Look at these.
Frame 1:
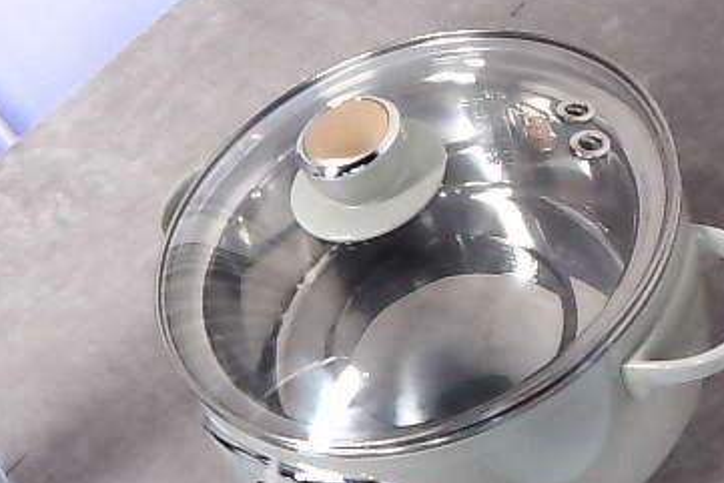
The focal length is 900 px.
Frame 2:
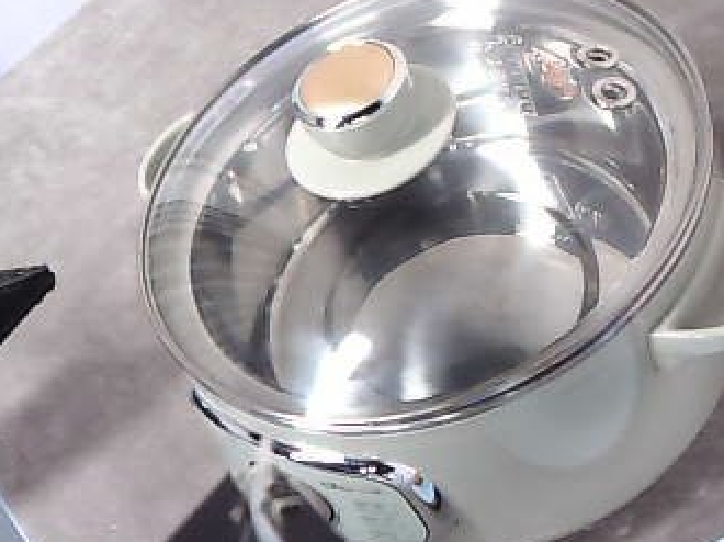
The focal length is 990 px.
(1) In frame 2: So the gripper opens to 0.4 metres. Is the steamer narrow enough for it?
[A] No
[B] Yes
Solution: B
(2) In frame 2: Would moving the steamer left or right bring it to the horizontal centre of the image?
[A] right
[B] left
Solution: B
